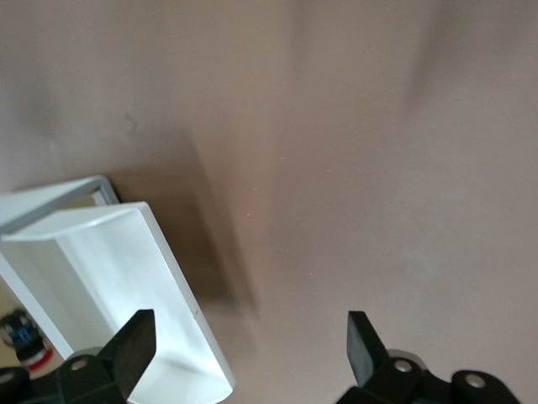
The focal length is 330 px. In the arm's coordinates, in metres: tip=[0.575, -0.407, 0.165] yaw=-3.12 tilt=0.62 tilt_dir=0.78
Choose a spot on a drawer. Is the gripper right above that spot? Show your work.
Drawer: at (126, 269)
Where the gripper would land: (345, 193)
Gap right in the image ≈ -0.231 m
Gap up in the image ≈ -0.115 m
Image right, in the arm's axes = (cos(yaw), sin(yaw)) = (cos(-3.12), sin(-3.12)) = (-1.000, -0.022)
Image up, in the arm's axes = (-sin(yaw), cos(yaw)) = (0.022, -1.000)
Move = gap right * image right + gap up * image up = -0.231 * (-1.000, -0.022) + (-0.115) * (0.022, -1.000) = (0.228, 0.120) m
Goal = tip + move = (0.575, -0.407) + (0.228, 0.120) = (0.803, -0.287) m
Length of the move = sqrt(0.228^2 + 0.120^2) = 0.258 m
Lined up (within 0.02 m)? 0.258 >= 0.02, so no
